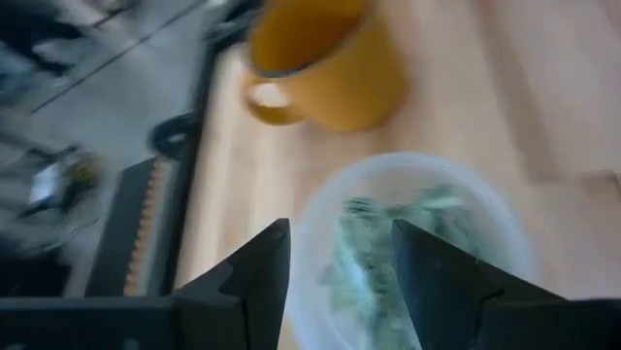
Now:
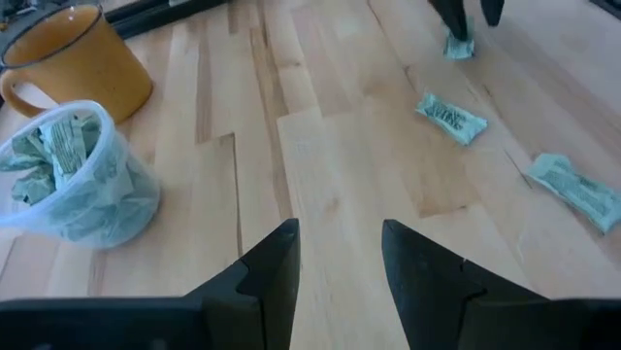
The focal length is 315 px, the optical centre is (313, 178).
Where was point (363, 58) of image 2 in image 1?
out of view
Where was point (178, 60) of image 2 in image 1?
[431, 23]
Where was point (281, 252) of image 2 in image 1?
on the gripper
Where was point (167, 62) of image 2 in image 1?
[412, 27]
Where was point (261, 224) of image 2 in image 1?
out of view
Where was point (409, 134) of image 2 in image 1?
out of view
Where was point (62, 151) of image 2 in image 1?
hidden
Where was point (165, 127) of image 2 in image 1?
[449, 145]
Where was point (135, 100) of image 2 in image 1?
[389, 97]
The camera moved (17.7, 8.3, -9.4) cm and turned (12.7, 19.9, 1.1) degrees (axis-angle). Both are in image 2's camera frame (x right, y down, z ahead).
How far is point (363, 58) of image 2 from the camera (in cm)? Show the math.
In image 1: out of view, so can't triangulate
Estimated depth ≈ 32.6 cm
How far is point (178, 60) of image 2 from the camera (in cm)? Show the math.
In image 1: (431, 23)
Lens distortion: small
Corrected for the turn = (431, 23) rotated by (-12.7, -19.9, -1.1) degrees = (310, 108)
Disparity in x = 310 - 178 = 132 px
Pixels from centre = 310 - 313 = -3 px
Depth = (focal length * move right - pixels from centre * move ahead) / disparity = (315 * 17.7 - (-3) * (-9.4)) / 132 = (5575.5 - 28.2) / 132 = 5547.3 / 132 = 42.0 cm
